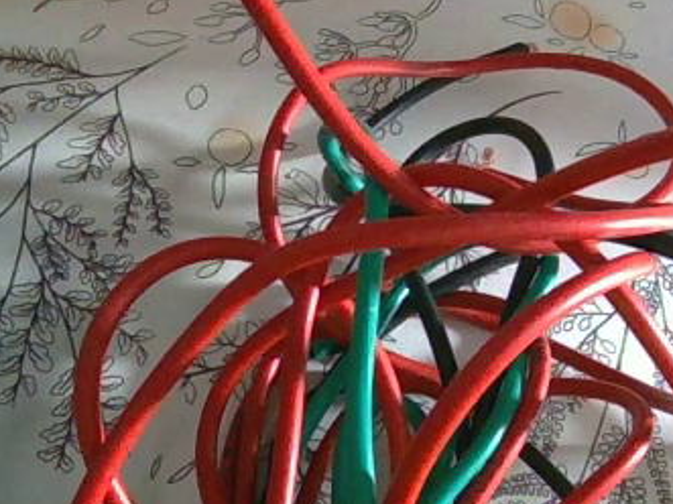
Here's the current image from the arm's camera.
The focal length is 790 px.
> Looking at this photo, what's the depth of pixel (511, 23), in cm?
19.2 cm
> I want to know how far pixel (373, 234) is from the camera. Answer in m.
0.083 m
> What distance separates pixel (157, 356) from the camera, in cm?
13.7 cm
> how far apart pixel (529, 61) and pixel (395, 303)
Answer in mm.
76 mm
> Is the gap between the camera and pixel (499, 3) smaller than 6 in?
no
